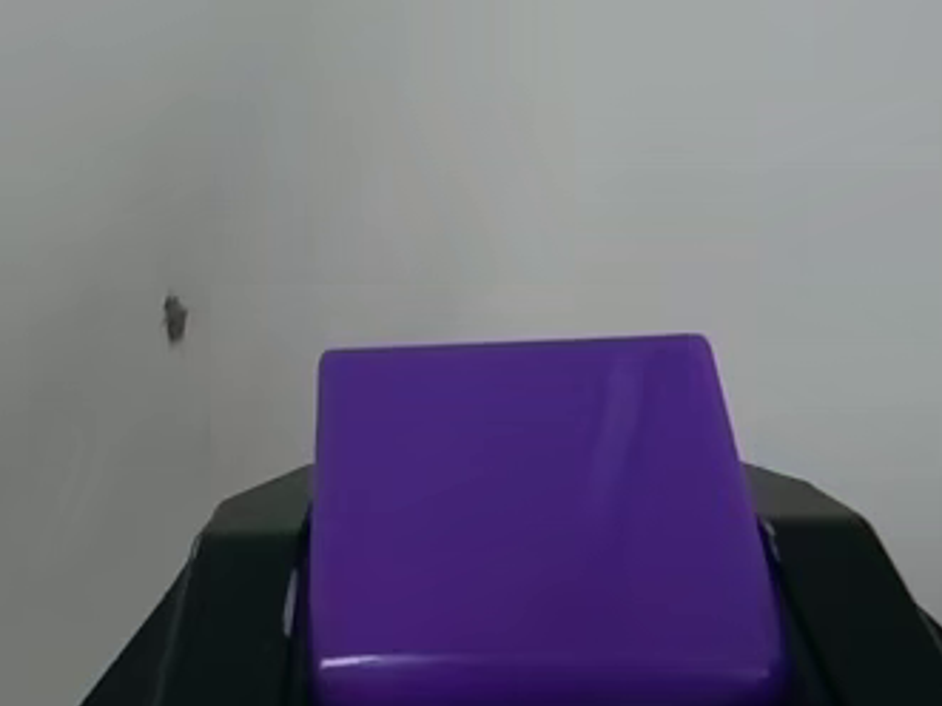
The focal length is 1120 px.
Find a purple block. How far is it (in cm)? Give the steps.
Pixel: (547, 613)
Edges: (310, 603), (768, 584)
Size in pixels = sqrt((768 - 310)**2 + (603 - 584)**2) = 458 px
True size ~ 2.9 cm
Distance = focal length * true size / size in pixels = 1120 * 2.9 / 458 = 7.1 cm
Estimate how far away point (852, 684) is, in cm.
6.1
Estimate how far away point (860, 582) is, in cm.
6.8
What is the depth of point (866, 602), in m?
0.066
